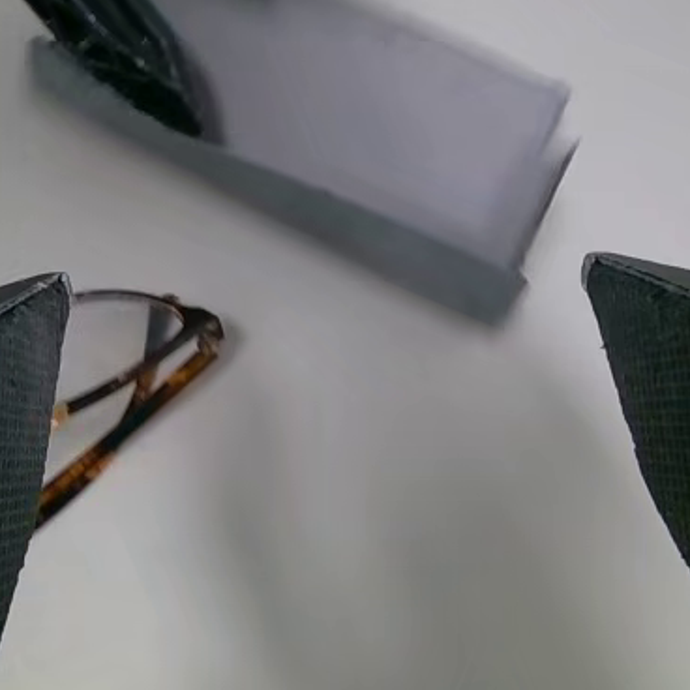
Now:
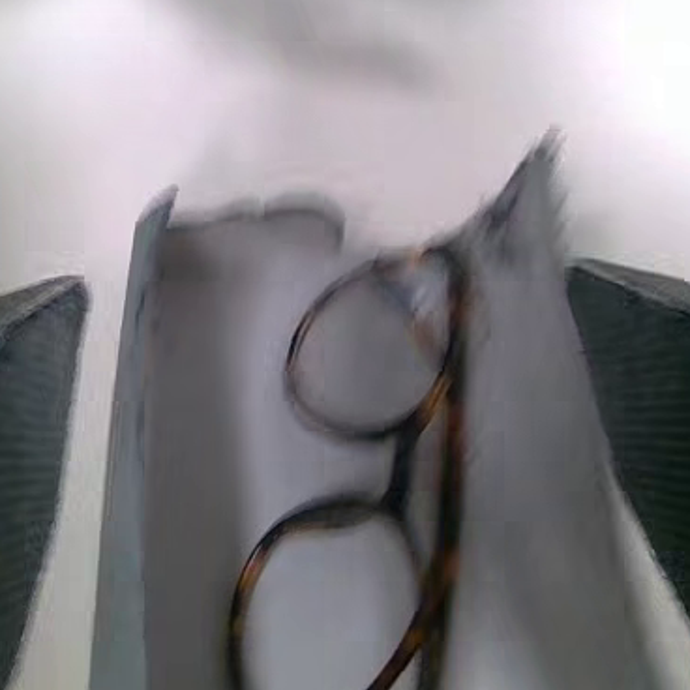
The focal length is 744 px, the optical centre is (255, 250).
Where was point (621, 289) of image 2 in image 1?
on the gripper
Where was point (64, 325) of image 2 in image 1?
on the gripper
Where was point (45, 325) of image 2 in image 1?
on the gripper
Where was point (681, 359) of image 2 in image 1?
on the gripper
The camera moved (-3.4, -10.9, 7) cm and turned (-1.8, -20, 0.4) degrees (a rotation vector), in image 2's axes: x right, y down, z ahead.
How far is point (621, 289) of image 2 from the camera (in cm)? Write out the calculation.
Match in image 1: it moves with the camera, so can't triangulate
Estimated depth ≈ 8.8 cm
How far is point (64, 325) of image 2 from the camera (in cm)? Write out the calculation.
Match in image 1: it moves with the camera, so can't triangulate
Estimated depth ≈ 9.2 cm
